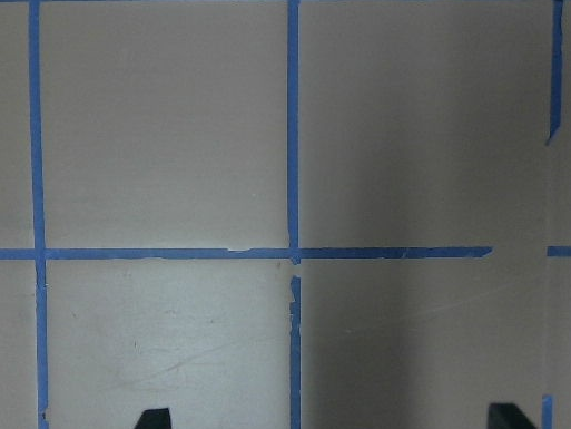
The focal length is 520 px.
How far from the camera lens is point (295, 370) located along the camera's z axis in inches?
19.20

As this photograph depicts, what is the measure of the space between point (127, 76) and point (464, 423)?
1.502 ft

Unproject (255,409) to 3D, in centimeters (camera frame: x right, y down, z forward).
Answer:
(-2.9, 18.7, 48.8)

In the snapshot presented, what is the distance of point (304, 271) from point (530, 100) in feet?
0.866

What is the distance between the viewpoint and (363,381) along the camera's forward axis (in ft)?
1.599

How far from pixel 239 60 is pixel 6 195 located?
25.3 centimetres

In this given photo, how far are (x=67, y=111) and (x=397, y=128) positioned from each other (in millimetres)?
309

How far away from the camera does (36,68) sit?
19.13 inches

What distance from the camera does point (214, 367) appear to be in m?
0.488

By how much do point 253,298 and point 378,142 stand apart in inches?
7.41

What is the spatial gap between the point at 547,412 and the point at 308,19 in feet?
1.426

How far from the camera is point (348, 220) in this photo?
486mm

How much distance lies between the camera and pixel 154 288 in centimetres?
48.8

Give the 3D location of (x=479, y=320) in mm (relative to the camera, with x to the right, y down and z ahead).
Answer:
(184, 100, 486)

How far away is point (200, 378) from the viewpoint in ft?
1.602

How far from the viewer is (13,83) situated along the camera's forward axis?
1.594 feet

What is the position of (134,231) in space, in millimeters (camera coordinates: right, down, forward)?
(-143, 16, 487)

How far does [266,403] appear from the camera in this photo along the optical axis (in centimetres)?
48.8
